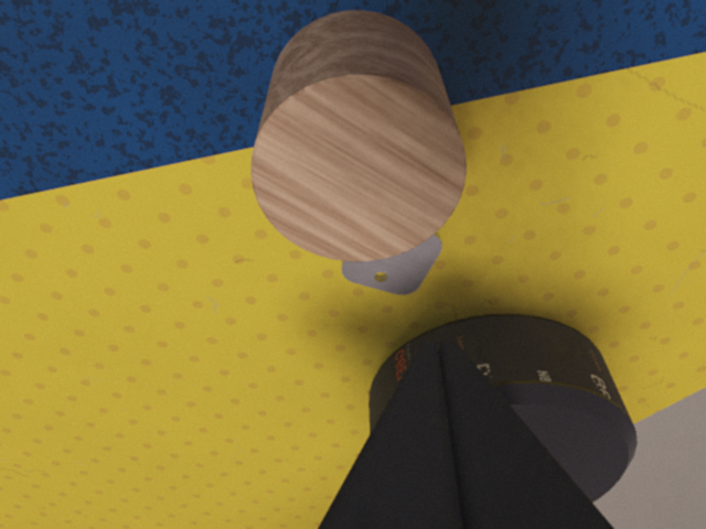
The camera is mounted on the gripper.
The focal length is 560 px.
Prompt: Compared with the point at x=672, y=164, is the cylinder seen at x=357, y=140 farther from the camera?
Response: no

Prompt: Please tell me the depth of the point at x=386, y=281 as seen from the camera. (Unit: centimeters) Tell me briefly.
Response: Measured from the camera, the point at x=386, y=281 is 16.9 centimeters away.

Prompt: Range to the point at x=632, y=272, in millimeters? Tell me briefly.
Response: Relative to the camera, the point at x=632, y=272 sits at a depth of 172 millimeters.

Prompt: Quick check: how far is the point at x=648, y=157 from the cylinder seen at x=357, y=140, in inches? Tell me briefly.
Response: The point at x=648, y=157 and the cylinder seen at x=357, y=140 sit about 3.5 inches from each other.

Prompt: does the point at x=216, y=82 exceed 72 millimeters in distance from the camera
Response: yes

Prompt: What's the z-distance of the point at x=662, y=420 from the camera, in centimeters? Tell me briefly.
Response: The point at x=662, y=420 lies at roughly 173.1 centimeters from the camera.

